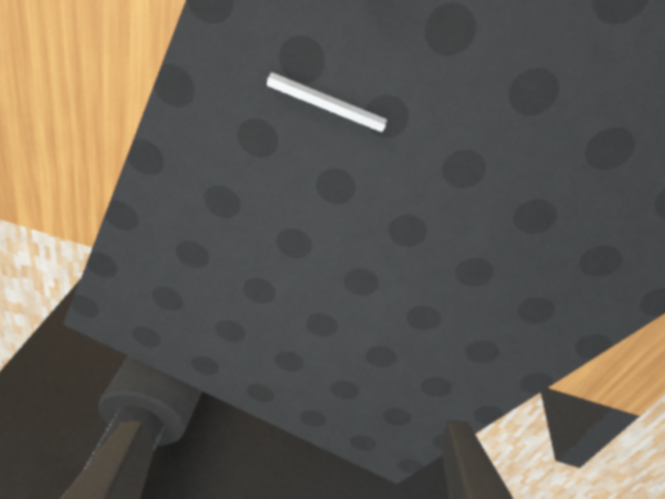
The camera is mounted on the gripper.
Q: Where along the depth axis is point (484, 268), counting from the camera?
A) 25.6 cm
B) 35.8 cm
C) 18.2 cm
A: B)
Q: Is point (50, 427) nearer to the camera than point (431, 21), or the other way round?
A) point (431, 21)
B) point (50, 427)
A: A)
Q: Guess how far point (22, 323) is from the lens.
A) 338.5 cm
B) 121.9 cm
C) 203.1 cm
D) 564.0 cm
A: C)
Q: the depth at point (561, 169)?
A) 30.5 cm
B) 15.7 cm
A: A)
